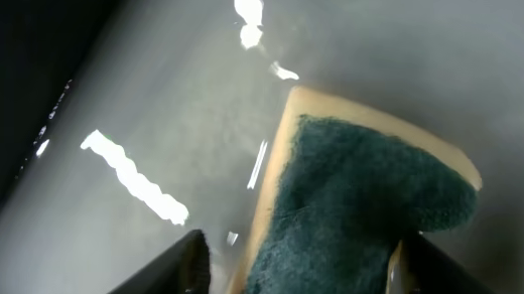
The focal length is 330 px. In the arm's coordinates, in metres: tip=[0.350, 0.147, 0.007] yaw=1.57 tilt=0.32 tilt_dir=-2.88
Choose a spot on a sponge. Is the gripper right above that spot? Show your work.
Sponge: pixel (355, 202)
Where the gripper would land: (301, 247)
Offset right in the picture ~ 0.014 m
Offset up in the picture ~ 0.018 m
Picture right, in the arm's axes = (cos(yaw), sin(yaw)) = (cos(1.57), sin(1.57)) = (0.001, 1.000)
Picture up, in the arm's axes = (-sin(yaw), cos(yaw)) = (-1.000, 0.001)
Move = offset right * picture right + offset up * picture up = 0.014 * (0.001, 1.000) + 0.018 * (-1.000, 0.001) = (-0.018, 0.014) m
Goal = tip + move = (0.350, 0.147) + (-0.018, 0.014) = (0.332, 0.161) m
Length of the move = sqrt((-0.018)**2 + 0.014**2) = 0.023 m
Lined up (within 0.02 m)? 0.023 >= 0.02, so no
